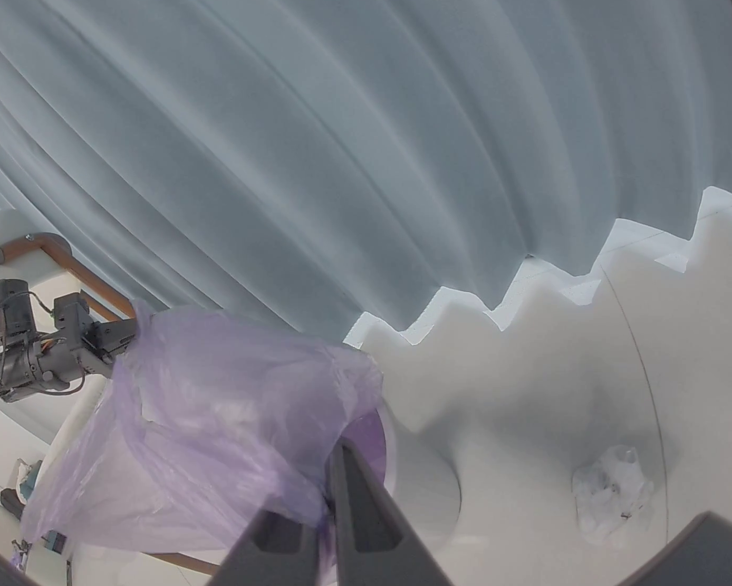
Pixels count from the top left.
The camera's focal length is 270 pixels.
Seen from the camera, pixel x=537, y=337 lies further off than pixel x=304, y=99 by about 6.0cm.
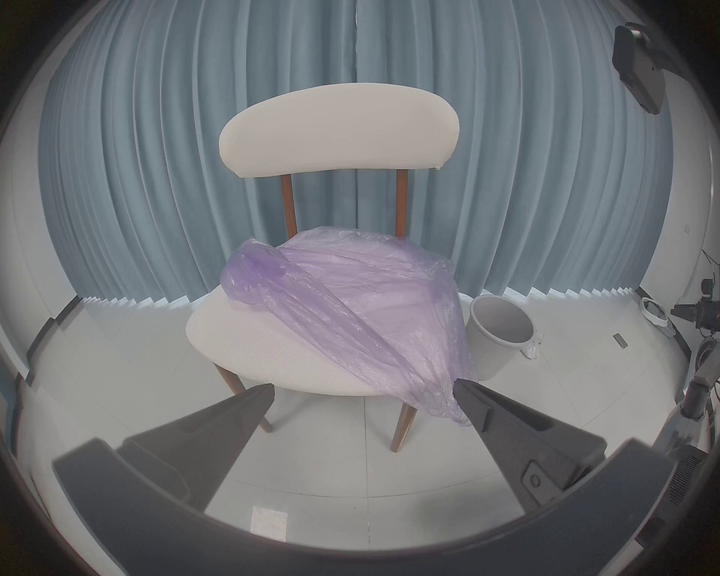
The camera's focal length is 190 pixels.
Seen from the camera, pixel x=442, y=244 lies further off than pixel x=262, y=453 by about 34.7cm.
